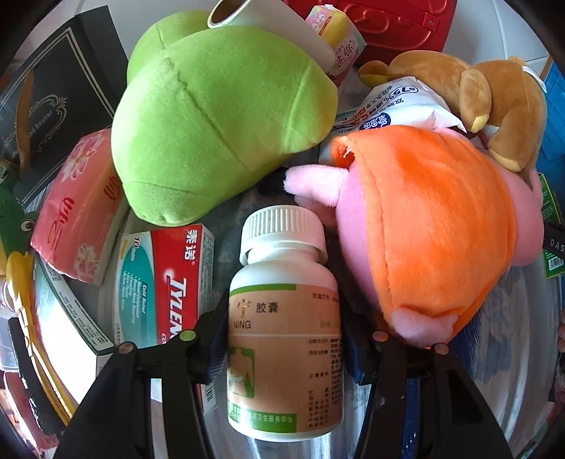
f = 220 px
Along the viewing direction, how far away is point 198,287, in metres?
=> 0.110 metres
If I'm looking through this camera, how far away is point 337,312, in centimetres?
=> 9.4 centimetres
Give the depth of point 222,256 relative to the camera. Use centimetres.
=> 13.4 centimetres
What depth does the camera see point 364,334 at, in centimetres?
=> 7.9 centimetres
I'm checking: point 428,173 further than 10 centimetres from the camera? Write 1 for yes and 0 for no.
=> 0
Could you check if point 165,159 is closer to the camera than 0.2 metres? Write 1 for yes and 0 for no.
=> 1
